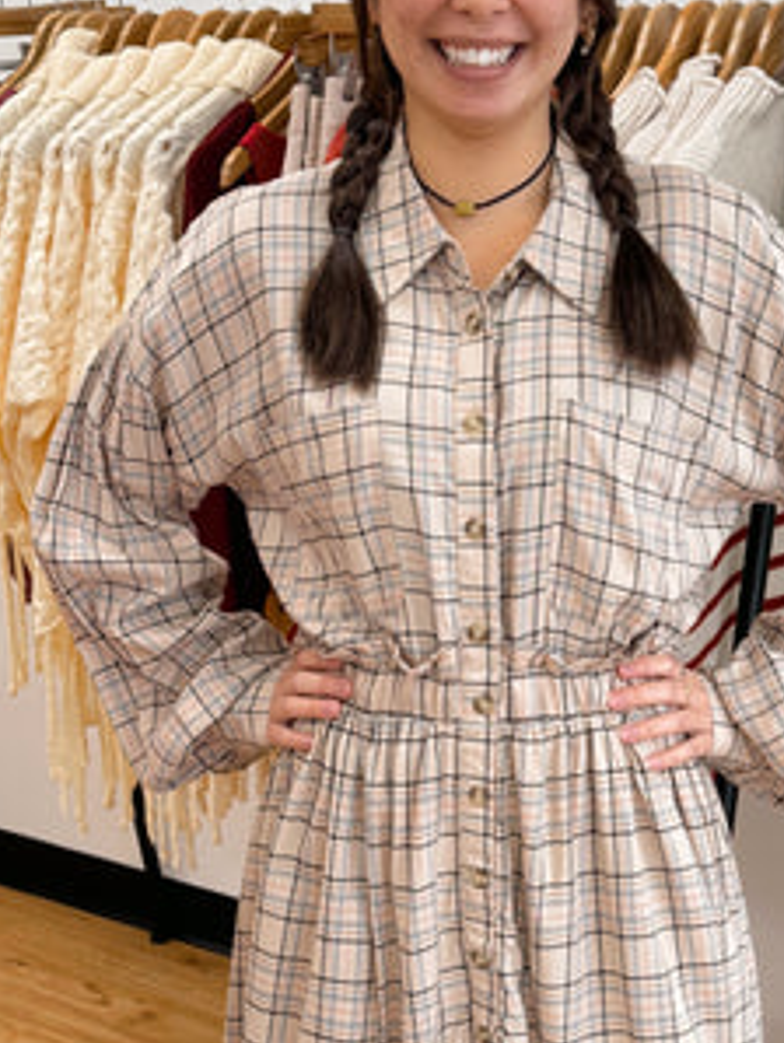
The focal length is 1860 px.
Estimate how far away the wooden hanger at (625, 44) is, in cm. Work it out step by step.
Edges: (640, 3), (610, 94)
Physical span ~ 9.3 cm
Span in the image = sqrt((640 - 610)**2 + (94 - 3)**2) = 96 px
Distance = focal length * physical span / span in the image = 1860 * 9.3 / 96 = 180.2 cm
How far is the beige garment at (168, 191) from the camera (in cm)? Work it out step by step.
Edges: (270, 48), (120, 310)
Physical span ~ 30.7 cm
Span in the image = sqrt((270 - 120)**2 + (310 - 48)**2) = 302 px
Distance = focal length * physical span / span in the image = 1860 * 30.7 / 302 = 189.1 cm
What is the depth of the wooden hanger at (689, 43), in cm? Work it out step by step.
Edges: (703, 0), (665, 87)
Physical span ~ 9.0 cm
Span in the image = sqrt((703 - 665)**2 + (87 - 0)**2) = 95 px
Distance = focal length * physical span / span in the image = 1860 * 9.0 / 95 = 176.2 cm
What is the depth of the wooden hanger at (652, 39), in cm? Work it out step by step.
Edges: (662, 4), (632, 78)
Physical span ~ 7.7 cm
Span in the image = sqrt((662 - 632)**2 + (78 - 4)**2) = 80 px
Distance = focal length * physical span / span in the image = 1860 * 7.7 / 80 = 179.0 cm
